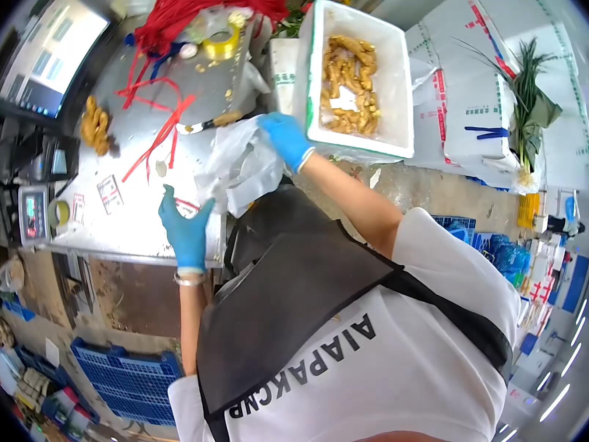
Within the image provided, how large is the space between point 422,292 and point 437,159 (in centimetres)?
126.8

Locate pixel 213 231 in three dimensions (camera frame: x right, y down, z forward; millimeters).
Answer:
(-223, 29, 600)

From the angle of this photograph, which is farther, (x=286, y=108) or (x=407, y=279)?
(x=286, y=108)

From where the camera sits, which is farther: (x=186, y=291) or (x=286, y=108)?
(x=286, y=108)

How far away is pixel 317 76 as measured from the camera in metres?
0.513

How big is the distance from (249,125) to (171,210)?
0.693 feet

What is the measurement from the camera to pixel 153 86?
1.581 feet

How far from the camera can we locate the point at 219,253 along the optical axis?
0.604 m

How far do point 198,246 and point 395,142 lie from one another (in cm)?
63.9

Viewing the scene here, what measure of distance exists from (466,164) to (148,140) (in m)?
1.397

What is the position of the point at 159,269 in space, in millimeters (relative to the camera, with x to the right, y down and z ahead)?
(-504, 183, 725)

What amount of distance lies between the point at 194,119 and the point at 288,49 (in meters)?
0.464

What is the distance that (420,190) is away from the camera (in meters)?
1.750

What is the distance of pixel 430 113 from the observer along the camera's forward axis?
111.8 centimetres

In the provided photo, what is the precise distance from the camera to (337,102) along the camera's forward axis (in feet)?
2.488

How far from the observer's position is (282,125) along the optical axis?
0.375m

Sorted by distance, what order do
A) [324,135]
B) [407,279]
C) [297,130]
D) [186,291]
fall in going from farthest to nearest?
[324,135], [297,130], [186,291], [407,279]

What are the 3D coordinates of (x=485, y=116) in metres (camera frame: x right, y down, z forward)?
(0.867, -0.477, 0.667)

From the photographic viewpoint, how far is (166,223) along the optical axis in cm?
36.4

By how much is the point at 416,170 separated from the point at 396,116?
1.219m

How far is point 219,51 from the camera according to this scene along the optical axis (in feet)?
1.670

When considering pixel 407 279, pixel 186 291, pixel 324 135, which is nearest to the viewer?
pixel 407 279

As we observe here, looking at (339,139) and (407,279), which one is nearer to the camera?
(407,279)
